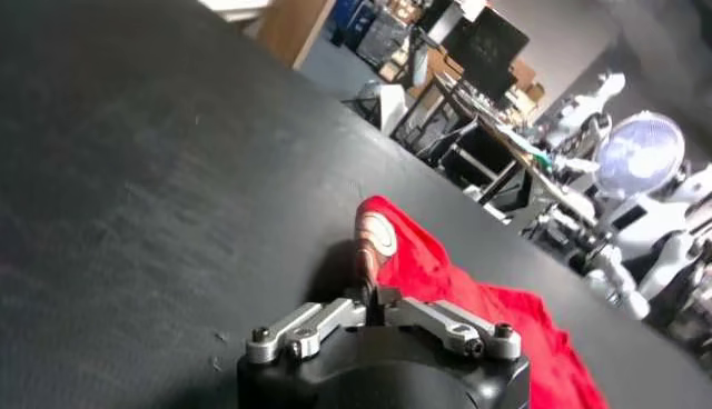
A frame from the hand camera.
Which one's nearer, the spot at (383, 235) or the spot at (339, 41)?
The spot at (383, 235)
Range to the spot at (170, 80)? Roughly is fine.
12 inches
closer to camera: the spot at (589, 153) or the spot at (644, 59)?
The spot at (589, 153)
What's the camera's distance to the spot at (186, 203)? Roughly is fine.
9 inches
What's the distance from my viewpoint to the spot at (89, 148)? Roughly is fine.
8 inches
